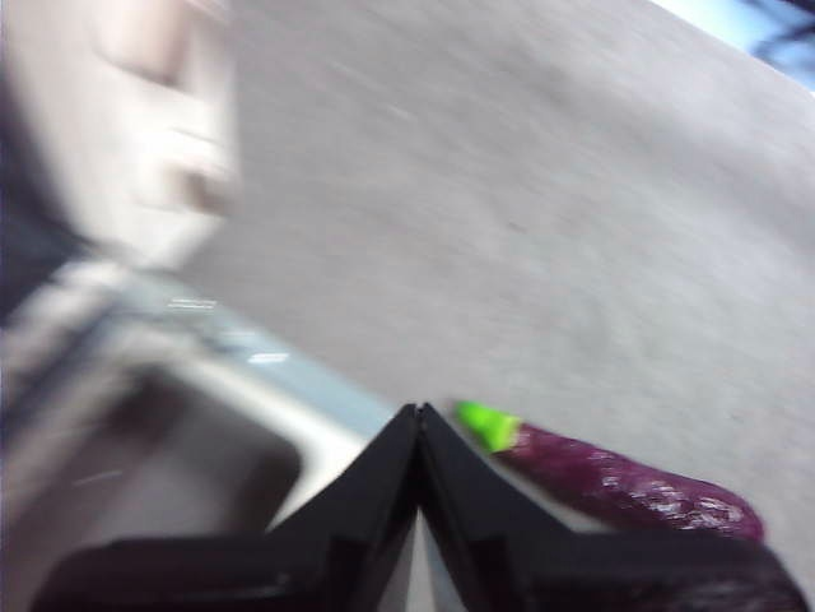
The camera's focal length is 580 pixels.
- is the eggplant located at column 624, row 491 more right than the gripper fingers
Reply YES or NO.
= YES
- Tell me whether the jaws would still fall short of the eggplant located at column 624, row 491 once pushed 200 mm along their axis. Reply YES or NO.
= NO
